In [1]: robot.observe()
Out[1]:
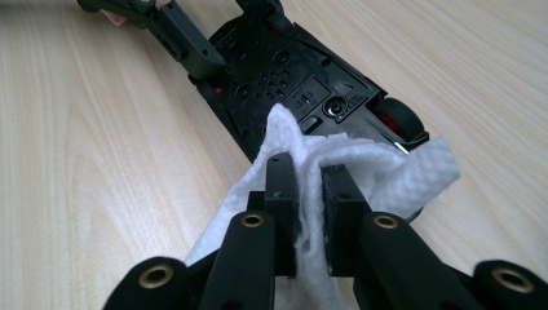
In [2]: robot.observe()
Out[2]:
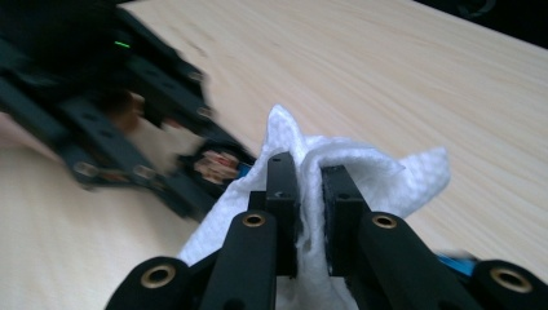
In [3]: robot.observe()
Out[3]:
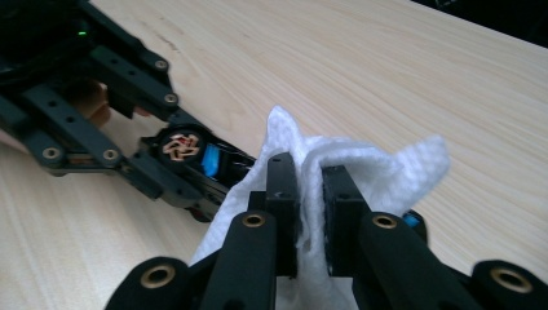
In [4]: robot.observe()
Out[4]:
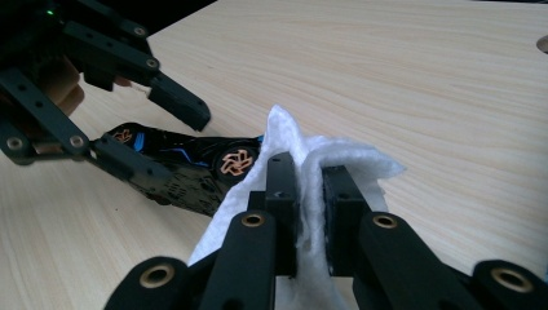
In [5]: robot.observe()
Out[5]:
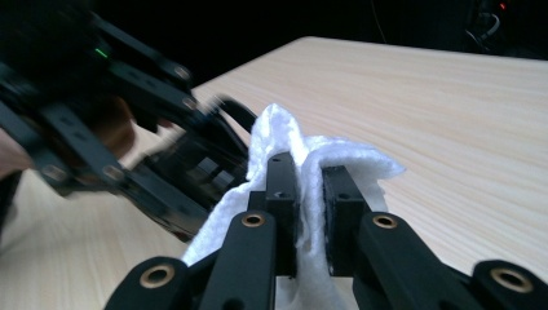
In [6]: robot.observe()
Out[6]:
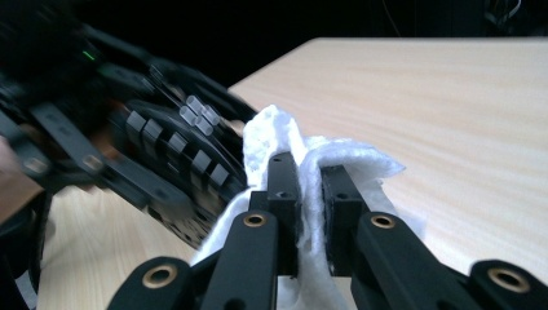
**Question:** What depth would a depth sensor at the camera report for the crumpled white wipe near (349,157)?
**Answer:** That's 9.2 centimetres.

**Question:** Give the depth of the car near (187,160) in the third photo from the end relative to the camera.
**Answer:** It's roughly 14.5 centimetres from the lens.

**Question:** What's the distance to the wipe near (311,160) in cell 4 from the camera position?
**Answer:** Approximately 9.3 centimetres.

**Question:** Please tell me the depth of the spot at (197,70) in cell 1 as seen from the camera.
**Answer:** Approximately 15.1 centimetres.

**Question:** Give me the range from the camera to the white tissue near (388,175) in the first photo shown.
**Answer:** Estimated at 9.6 centimetres.

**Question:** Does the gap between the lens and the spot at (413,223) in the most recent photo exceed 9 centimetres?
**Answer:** Yep.

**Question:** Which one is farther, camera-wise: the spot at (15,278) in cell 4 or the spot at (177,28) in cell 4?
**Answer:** It's the spot at (177,28) in cell 4.

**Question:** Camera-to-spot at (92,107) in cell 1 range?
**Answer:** It's roughly 18.4 centimetres from the lens.

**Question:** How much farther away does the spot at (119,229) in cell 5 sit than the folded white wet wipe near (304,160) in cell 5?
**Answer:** Roughly 17.7 centimetres.

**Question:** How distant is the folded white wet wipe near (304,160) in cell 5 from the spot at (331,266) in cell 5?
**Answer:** It's about 3.4 centimetres.

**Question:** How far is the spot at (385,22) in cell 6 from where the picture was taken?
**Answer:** Looks like 127.1 centimetres.

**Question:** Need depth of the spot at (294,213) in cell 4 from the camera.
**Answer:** Maybe 7.5 centimetres.

